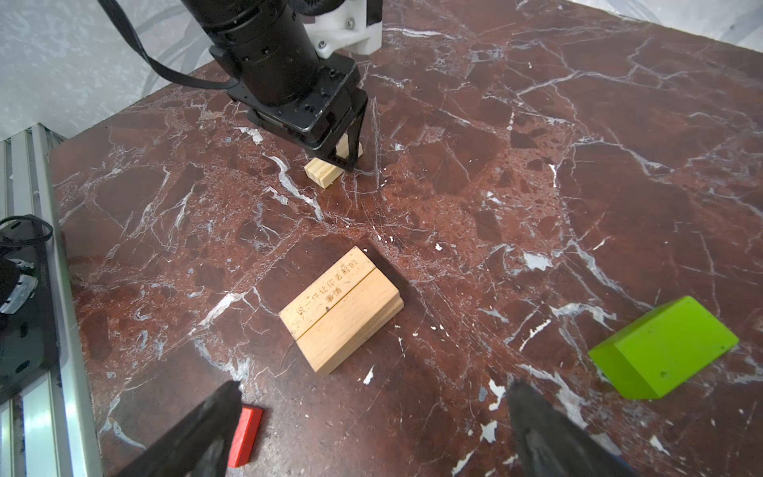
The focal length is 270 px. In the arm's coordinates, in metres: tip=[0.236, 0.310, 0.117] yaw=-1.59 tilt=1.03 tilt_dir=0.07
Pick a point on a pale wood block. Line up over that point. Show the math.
Pale wood block: pixel (330, 289)
Going straight down, the gripper lands at: (391, 406)
Offset right in the image: about -0.041 m
Offset up in the image: about 0.070 m
Image right, in the arm's axes = (cos(yaw), sin(yaw)) = (cos(-1.59), sin(-1.59)) = (-0.019, -1.000)
Image up, in the arm's axes = (-sin(yaw), cos(yaw)) = (1.000, -0.019)
Move = offset right * image right + offset up * image up = -0.041 * (-0.019, -1.000) + 0.070 * (1.000, -0.019) = (0.071, 0.040) m
Target = tip + move = (0.236, 0.310) + (0.071, 0.040) = (0.307, 0.350) m
Distance to move = sqrt(0.071^2 + 0.040^2) = 0.081 m
Lined up before moving (within 0.02 m)? 0.081 >= 0.02, so no
